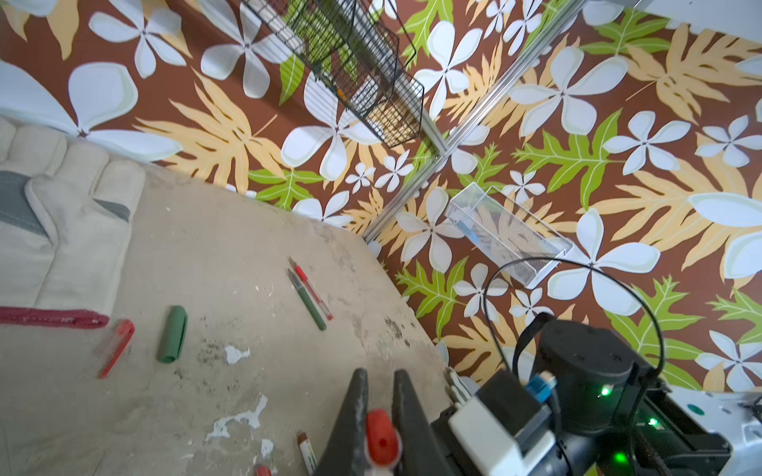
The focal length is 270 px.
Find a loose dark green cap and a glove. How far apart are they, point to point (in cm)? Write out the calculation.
Loose dark green cap: pixel (173, 334), depth ≈ 26.6 cm
Glove: pixel (62, 231), depth ≈ 25.3 cm
Difference in the image plane ≈ 13.6 cm
Depth difference = 26.6 - 25.3 = 1.3 cm
Distance = √(difference in the image plane² + depth difference²) = √(13.6² + 1.3²) = 13.7 cm
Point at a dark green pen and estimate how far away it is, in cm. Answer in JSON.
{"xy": [308, 302], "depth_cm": 45.5}
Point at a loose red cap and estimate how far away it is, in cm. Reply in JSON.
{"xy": [118, 346], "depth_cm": 23.5}
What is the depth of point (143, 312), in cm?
26.9
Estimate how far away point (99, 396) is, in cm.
20.7
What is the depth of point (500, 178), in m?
0.784
